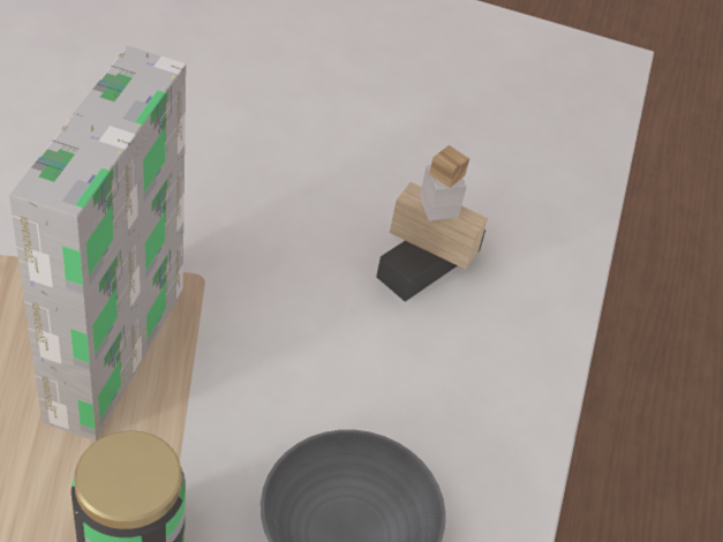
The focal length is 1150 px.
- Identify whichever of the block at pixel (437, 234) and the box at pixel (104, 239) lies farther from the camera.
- The block
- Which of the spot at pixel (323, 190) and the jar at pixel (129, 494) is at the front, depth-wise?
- The jar at pixel (129, 494)
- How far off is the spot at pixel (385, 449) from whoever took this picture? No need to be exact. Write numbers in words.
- One hundred one centimetres
